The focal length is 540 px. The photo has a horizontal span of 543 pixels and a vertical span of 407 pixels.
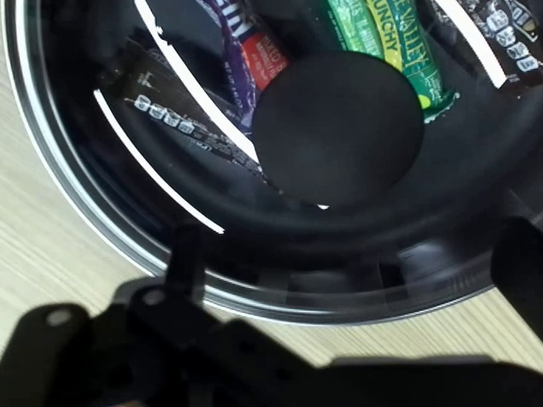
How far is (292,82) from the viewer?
0.172 meters

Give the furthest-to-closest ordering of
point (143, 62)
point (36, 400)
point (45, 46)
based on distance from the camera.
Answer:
1. point (143, 62)
2. point (45, 46)
3. point (36, 400)

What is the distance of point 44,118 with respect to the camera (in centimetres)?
24.6

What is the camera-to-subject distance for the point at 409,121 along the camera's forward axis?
17.7 centimetres

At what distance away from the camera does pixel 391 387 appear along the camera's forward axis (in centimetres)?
9.0

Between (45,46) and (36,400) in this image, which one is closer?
(36,400)

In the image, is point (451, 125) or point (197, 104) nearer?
point (197, 104)

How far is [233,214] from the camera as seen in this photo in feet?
1.060

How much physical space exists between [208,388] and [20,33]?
0.634ft

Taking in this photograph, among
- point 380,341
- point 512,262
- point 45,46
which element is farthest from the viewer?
point 380,341

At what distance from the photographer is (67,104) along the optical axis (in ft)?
0.849

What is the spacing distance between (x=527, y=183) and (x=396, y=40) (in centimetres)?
10.3

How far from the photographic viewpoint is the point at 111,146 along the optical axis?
28.8 cm

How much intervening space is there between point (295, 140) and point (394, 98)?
35 mm

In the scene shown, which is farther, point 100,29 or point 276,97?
point 100,29

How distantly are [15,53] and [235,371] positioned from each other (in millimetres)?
199

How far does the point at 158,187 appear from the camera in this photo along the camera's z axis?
307mm

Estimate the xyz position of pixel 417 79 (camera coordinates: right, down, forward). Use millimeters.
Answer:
(71, -61, 263)

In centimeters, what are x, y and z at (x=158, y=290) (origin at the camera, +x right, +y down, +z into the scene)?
(-2.4, 1.8, 11.5)

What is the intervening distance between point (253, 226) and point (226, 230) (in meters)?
0.016

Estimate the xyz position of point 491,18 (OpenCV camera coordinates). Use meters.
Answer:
(0.098, -0.083, 0.242)

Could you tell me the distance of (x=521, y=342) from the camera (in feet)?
1.265

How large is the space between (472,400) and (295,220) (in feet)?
0.789
